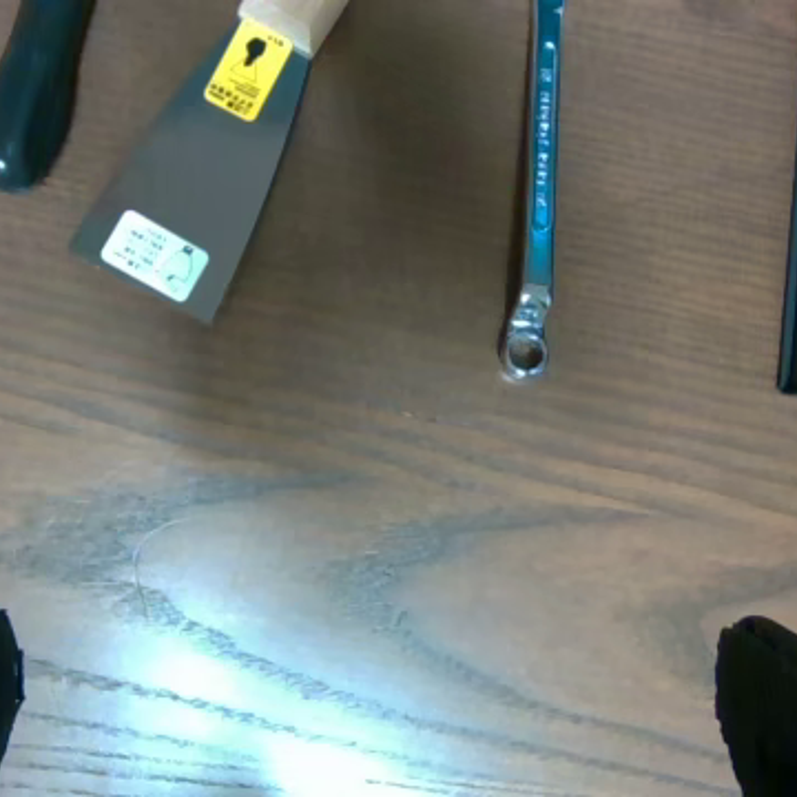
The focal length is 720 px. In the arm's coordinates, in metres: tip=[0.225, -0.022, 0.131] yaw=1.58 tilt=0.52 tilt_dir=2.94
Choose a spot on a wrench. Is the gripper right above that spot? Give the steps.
Wrench: at (525, 333)
Where the gripper would land: (315, 525)
Gap right in the picture: about 0.069 m
Gap up in the picture: about 0.064 m
Picture right, in the arm's axes = (cos(yaw), sin(yaw)) = (cos(1.58), sin(1.58)) = (-0.009, 1.000)
Picture up, in the arm's axes = (-sin(yaw), cos(yaw)) = (-1.000, -0.009)
Move = gap right * picture right + gap up * picture up = 0.069 * (-0.009, 1.000) + 0.064 * (-1.000, -0.009) = (-0.065, 0.068) m
New position = tip + move = (0.225, -0.022) + (-0.065, 0.068) = (0.160, 0.046) m
Distance to move = sqrt((-0.065)^2 + 0.068^2) = 0.094 m
Lined up (within 0.02 m)? 0.094 >= 0.02, so no
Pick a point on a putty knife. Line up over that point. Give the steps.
Putty knife: at (171, 222)
Where the gripper would land: (315, 525)
Gap right in the picture: about -0.047 m
Gap up in the picture: about 0.096 m
Picture right, in the arm's axes = (cos(yaw), sin(yaw)) = (cos(1.58), sin(1.58)) = (-0.009, 1.000)
Picture up, in the arm's axes = (-sin(yaw), cos(yaw)) = (-1.000, -0.009)
Move = gap right * picture right + gap up * picture up = -0.047 * (-0.009, 1.000) + 0.096 * (-1.000, -0.009) = (-0.096, -0.048) m
New position = tip + move = (0.225, -0.022) + (-0.096, -0.048) = (0.129, -0.070) m
Distance to move = sqrt((-0.096)^2 + (-0.048)^2) = 0.107 m
Lined up to begin with (within 0.02 m)? 0.107 >= 0.02, so no
